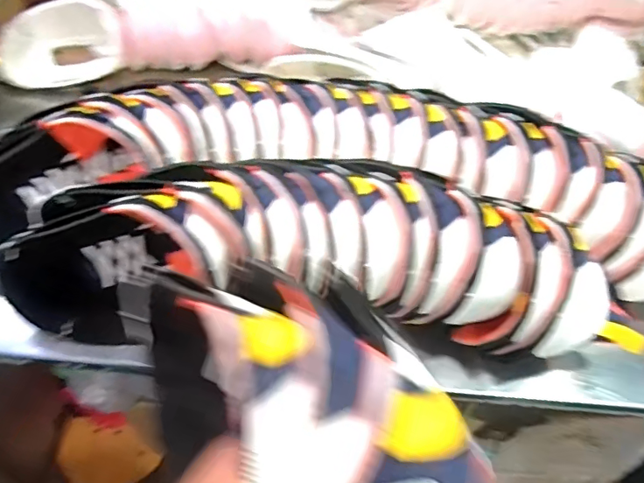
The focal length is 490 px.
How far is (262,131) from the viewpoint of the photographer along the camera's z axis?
575 mm

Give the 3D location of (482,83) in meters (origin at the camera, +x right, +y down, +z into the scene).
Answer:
(0.227, -0.223, 0.680)

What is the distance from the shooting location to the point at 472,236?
1.444 ft

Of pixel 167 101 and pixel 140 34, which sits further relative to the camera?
pixel 140 34

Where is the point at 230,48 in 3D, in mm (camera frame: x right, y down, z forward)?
(-147, -312, 796)

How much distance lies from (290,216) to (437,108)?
230mm

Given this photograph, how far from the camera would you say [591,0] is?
68.5cm

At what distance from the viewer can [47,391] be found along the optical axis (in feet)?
3.299

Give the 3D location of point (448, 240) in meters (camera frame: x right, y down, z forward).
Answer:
(0.115, -0.001, 0.439)

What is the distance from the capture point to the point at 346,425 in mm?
212

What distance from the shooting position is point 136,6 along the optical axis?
780 mm

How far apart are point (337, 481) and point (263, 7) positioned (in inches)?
27.81

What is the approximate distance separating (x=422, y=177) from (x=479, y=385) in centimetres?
21.9

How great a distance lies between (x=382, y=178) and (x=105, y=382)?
2.095 ft

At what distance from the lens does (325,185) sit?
0.469 m

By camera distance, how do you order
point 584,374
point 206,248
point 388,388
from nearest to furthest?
1. point 388,388
2. point 206,248
3. point 584,374

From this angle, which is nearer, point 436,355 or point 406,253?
point 406,253

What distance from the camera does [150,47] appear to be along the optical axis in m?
0.807

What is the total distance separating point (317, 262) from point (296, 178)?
3.37 inches

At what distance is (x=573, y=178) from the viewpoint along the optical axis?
0.507m

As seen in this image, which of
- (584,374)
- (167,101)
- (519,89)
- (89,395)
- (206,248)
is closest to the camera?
(206,248)

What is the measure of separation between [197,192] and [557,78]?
54.0 cm

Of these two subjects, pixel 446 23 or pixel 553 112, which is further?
pixel 446 23
